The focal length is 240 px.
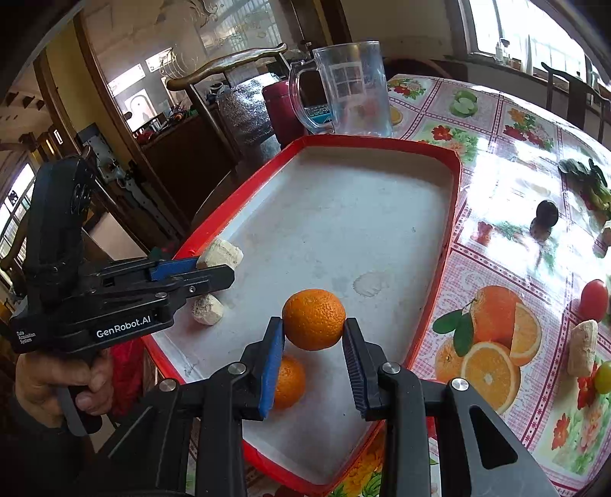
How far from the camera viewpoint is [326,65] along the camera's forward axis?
0.199 metres

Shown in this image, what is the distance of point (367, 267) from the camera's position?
0.171 m

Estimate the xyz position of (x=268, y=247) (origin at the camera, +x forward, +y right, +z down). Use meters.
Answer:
(0.211, -0.038, -0.015)

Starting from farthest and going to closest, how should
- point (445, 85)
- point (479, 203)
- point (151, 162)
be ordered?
point (151, 162)
point (445, 85)
point (479, 203)

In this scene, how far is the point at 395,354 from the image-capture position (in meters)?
0.126

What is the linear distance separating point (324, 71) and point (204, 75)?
0.504 metres

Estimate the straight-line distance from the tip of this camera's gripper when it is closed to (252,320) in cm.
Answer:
5.9

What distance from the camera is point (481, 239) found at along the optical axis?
0.158 m

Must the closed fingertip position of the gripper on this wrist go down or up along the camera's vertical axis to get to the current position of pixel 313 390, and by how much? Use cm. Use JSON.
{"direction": "down", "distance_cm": 3.9}

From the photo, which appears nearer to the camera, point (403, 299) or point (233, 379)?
point (233, 379)

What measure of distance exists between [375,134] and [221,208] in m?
0.208

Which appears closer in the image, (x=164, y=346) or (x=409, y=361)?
(x=409, y=361)

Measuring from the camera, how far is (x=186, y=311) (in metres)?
0.188

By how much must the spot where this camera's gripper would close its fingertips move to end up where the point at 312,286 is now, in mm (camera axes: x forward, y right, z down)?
(44, 0, -20)

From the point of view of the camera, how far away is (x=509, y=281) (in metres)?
0.129

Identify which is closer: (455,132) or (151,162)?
(455,132)

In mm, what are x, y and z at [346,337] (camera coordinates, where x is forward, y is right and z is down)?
(106, 17, 35)

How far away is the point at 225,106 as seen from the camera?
52.9cm

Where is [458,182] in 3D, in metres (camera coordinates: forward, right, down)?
(0.163, 0.126, -0.069)

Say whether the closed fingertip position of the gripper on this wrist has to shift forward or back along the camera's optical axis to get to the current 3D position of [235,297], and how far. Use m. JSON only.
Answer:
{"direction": "forward", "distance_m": 0.055}

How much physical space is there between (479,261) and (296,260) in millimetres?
149

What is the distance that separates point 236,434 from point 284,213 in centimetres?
20.9

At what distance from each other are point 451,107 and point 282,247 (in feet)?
1.187

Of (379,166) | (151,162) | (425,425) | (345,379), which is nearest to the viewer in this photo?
(425,425)

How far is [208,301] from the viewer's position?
164 mm

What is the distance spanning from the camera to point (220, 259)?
0.585 feet

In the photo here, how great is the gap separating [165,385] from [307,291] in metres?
0.084
